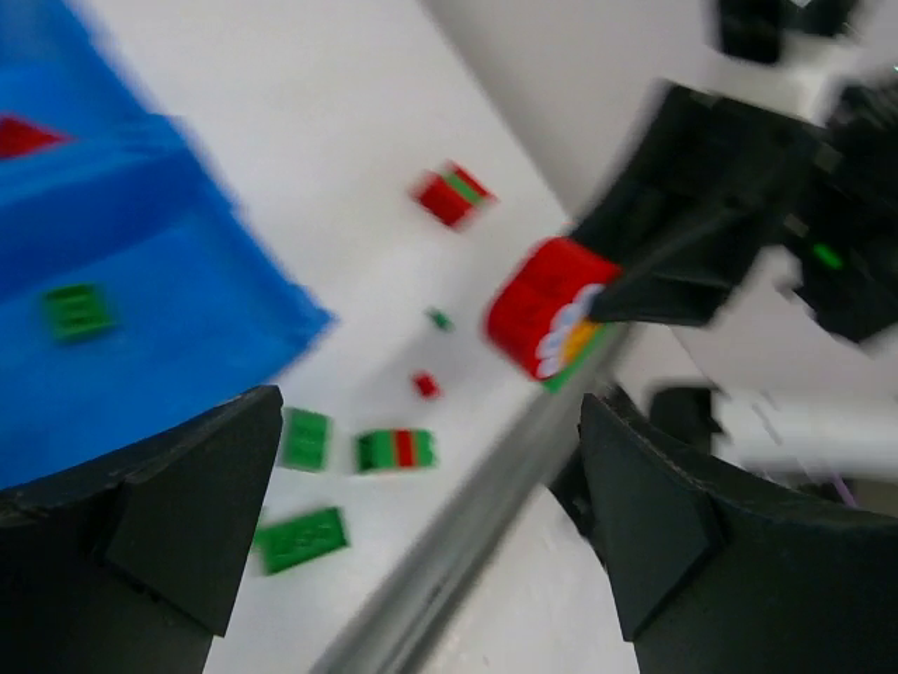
For the slowest grab of the green lego at pixel [76, 308], should the gripper parked at the left or right edge of the picture be used? Right.
If a push sent the green brick at pixel [306, 427] sliding toward the green lego at pixel [76, 308], which direction would it head from the camera's viewpoint, left or right? Left.
If the hand sits mid-frame, which side of it, right or left, has more room to spare because of the green brick at pixel [306, 427]? Right.
